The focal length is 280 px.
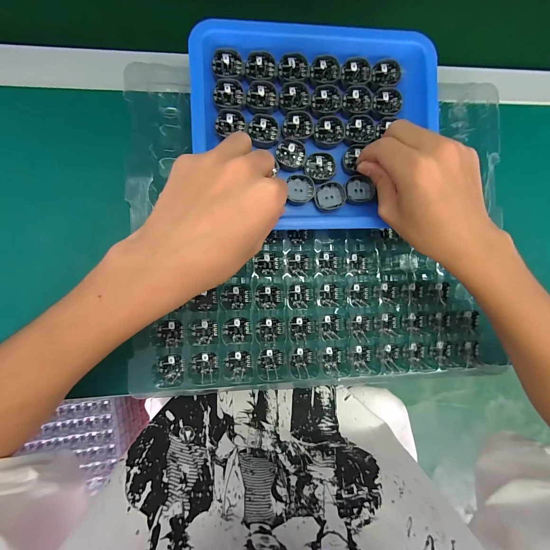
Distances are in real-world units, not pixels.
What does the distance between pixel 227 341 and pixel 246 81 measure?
242mm

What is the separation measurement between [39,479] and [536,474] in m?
0.401

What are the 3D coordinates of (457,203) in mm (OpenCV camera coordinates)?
(131, -52, 202)

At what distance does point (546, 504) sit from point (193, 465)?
0.978 feet

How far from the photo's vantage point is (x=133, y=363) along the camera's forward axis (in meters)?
0.247

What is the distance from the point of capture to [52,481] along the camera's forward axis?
221 mm

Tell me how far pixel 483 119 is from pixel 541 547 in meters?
0.375

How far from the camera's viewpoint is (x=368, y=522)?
0.780ft

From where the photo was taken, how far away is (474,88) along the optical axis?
296 millimetres

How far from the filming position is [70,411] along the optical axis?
22.39 inches

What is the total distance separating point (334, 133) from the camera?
0.262 metres

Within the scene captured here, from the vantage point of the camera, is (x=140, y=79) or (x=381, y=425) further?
(x=381, y=425)

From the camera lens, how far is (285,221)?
246 mm

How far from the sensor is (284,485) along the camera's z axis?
27.4cm

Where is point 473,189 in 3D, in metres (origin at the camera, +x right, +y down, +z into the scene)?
(0.150, -0.064, 0.211)

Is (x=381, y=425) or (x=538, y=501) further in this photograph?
(x=381, y=425)

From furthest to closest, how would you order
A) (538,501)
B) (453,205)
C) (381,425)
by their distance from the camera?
(381,425) → (538,501) → (453,205)

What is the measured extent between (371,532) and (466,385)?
1.099 meters

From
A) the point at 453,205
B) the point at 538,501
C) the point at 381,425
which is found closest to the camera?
the point at 453,205

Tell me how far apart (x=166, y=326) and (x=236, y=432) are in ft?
0.491

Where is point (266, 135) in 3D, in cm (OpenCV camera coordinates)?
(-0.8, -12.7, 25.5)

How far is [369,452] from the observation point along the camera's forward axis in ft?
1.016
